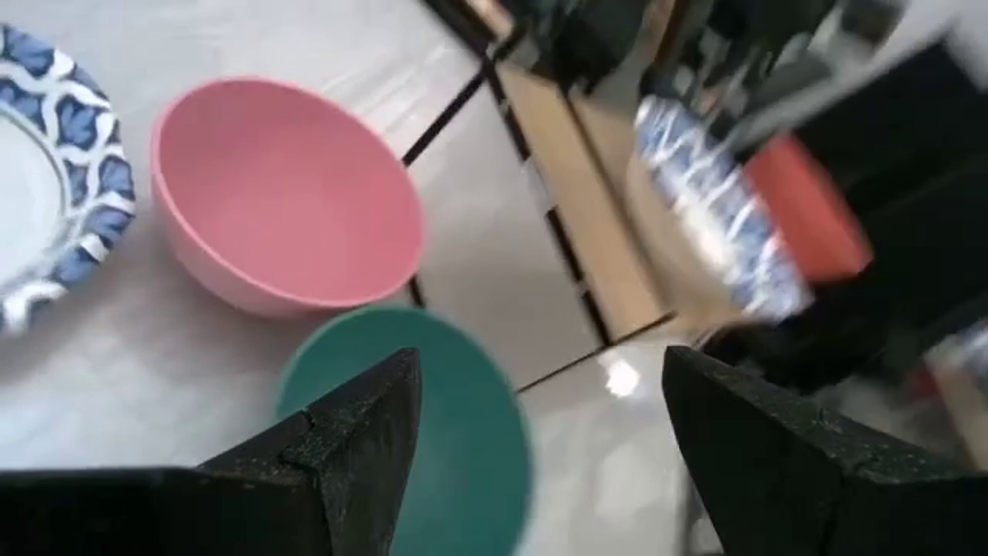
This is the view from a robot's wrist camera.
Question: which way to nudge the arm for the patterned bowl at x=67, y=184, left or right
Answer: Left.

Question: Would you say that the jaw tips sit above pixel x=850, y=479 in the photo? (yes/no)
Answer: Yes.

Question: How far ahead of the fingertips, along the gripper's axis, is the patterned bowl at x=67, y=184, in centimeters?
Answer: 16.6 cm.

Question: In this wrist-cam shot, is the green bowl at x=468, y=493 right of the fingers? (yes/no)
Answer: No.

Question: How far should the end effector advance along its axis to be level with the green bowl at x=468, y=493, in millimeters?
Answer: 144 mm.

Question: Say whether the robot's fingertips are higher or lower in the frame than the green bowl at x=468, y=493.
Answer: Higher.

